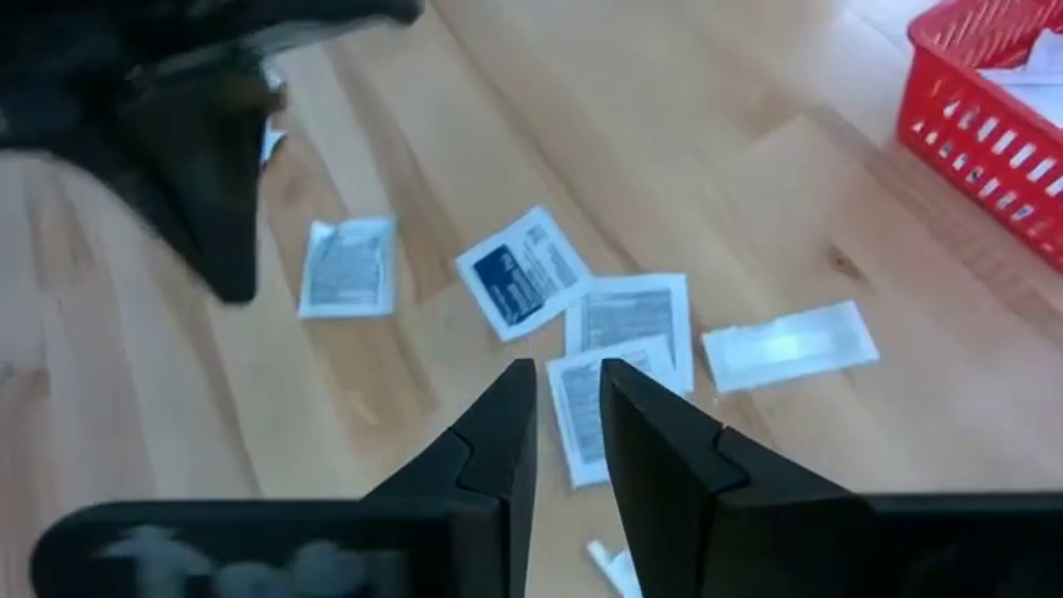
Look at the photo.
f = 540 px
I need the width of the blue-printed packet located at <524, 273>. I'd estimate 49 mm.
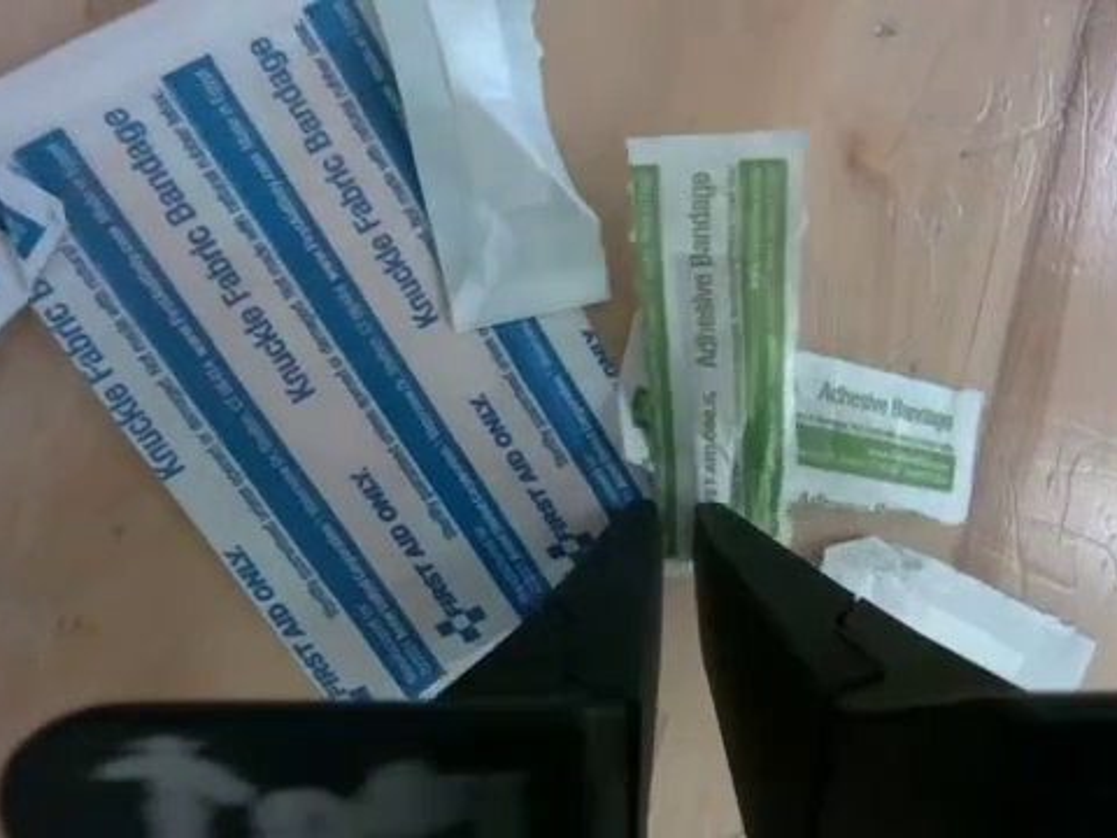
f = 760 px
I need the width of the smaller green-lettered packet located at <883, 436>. I'd estimate 21 mm.
